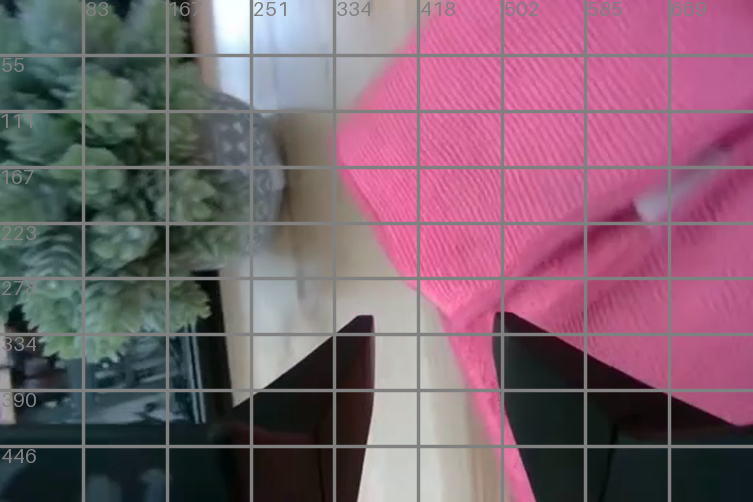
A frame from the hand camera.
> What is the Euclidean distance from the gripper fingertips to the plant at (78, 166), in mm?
Estimated at 122 millimeters.
